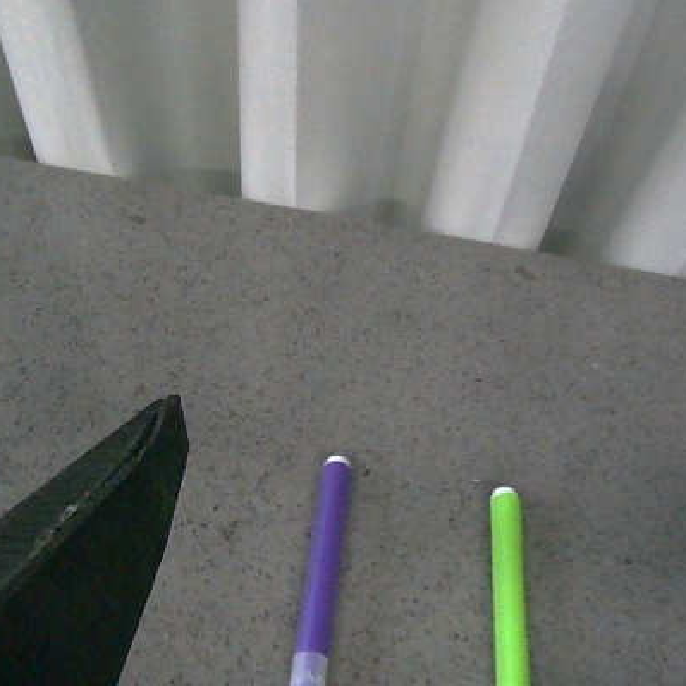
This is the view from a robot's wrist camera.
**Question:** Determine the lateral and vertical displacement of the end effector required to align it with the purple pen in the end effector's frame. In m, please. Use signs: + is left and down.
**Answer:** +0.04, +0.22

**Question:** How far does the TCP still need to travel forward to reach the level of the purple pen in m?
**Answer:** 0.12

